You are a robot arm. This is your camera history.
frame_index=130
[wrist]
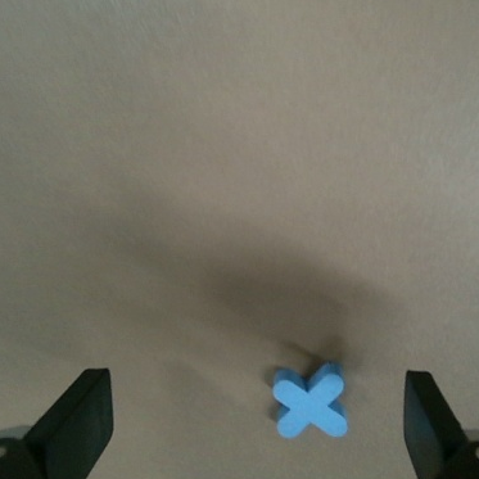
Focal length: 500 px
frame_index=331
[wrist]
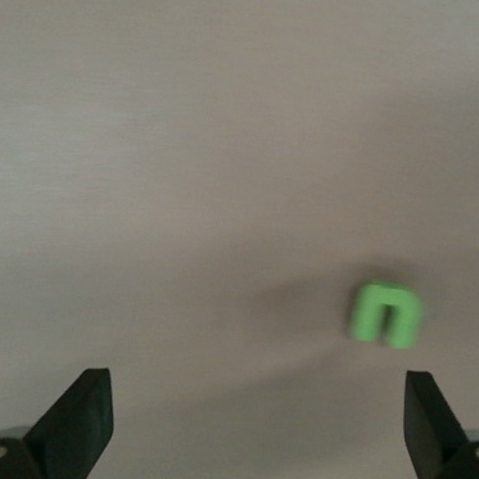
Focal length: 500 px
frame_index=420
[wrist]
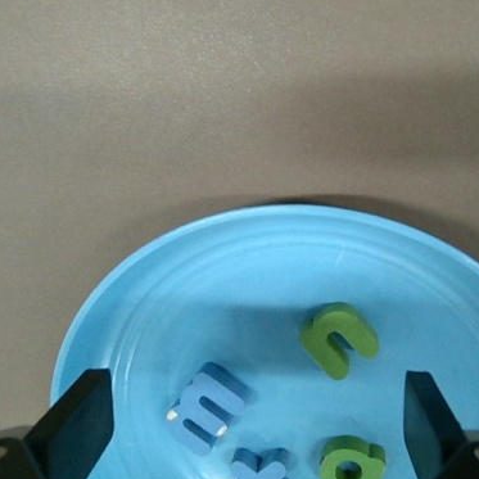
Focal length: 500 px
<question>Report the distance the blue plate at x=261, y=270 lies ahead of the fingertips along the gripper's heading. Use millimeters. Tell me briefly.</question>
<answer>Around 28 millimeters to go.</answer>
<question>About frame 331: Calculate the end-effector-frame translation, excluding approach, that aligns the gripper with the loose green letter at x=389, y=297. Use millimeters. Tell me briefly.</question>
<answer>Approximately 49 millimeters right and 26 millimeters up.</answer>
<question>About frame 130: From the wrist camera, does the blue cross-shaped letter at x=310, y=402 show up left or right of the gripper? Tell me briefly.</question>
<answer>From what I can see, right.</answer>
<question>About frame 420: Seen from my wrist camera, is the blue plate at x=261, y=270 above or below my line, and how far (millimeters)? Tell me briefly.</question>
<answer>Looks like 38 millimeters up.</answer>
